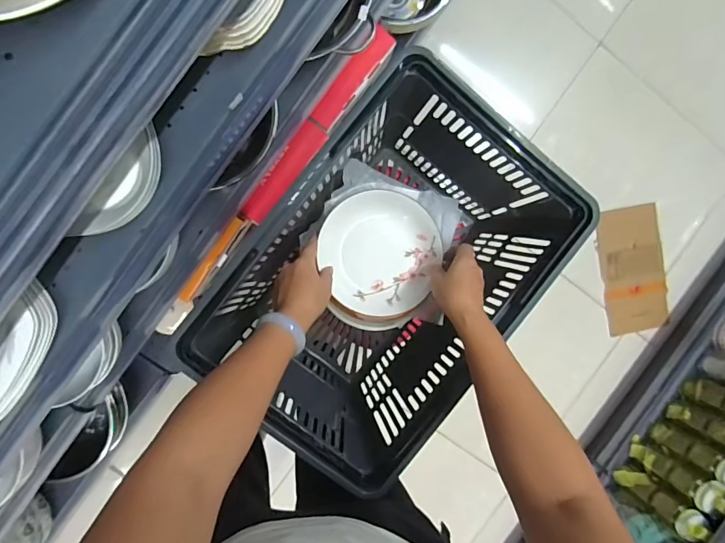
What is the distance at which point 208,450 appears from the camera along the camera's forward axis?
33.2 centimetres

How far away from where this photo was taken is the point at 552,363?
1373mm

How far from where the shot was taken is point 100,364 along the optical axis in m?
0.614

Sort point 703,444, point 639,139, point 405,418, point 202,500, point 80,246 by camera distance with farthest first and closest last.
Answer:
point 639,139
point 703,444
point 405,418
point 80,246
point 202,500

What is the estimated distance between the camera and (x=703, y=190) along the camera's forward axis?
135.4 cm

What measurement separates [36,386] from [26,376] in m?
0.039

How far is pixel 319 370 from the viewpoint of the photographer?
715 millimetres

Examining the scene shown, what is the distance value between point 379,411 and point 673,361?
990 mm

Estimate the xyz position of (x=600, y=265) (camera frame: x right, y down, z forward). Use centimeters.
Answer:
(69.4, -1.6, 124.9)

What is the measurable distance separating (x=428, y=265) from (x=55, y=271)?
45.6cm

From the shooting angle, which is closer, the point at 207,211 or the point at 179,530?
the point at 179,530

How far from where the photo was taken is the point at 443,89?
0.512m

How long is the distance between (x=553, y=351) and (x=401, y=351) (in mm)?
863

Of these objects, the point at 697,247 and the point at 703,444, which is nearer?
the point at 703,444

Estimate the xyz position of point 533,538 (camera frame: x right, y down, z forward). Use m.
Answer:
(0.148, 0.232, 0.372)

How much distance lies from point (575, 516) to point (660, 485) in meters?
0.923

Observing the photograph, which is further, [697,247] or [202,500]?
[697,247]

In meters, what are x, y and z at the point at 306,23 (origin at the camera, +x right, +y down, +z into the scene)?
(-0.066, -0.295, 0.508)

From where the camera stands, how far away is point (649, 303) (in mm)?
1243

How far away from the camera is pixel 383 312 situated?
0.586 meters

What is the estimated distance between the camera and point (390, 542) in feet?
1.416

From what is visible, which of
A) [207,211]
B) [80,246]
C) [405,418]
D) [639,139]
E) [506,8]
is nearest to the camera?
[80,246]

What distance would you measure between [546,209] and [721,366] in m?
0.897
